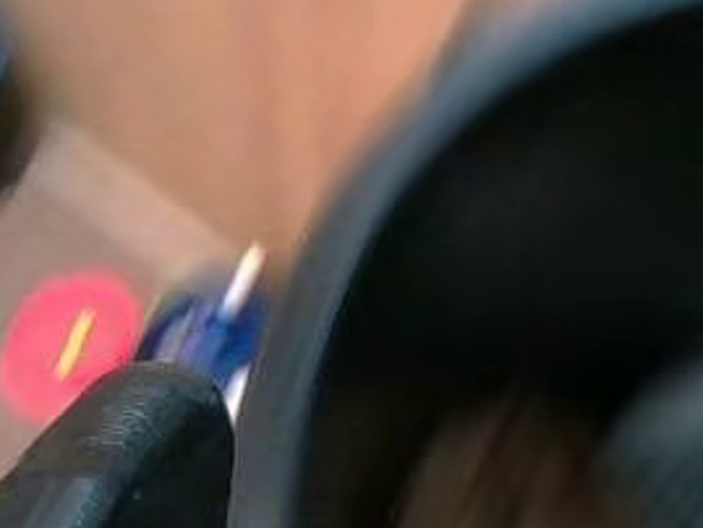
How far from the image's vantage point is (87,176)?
3.565 feet

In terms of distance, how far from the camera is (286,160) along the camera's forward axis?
0.861 metres

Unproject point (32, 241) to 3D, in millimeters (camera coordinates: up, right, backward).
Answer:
(19, -298, -1054)

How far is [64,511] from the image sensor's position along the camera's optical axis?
0.239 feet

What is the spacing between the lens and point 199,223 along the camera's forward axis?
1036 millimetres

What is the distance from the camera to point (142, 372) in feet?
0.323

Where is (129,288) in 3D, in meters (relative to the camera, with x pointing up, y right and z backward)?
(-0.026, -0.204, -1.029)

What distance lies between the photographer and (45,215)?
106.9 cm

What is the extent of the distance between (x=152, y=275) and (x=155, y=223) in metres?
0.056

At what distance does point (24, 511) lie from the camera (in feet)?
0.239

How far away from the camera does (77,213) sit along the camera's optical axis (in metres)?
1.065

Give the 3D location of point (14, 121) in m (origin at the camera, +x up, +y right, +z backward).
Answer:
(0.137, -0.325, -1.095)

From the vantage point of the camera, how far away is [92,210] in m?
1.061
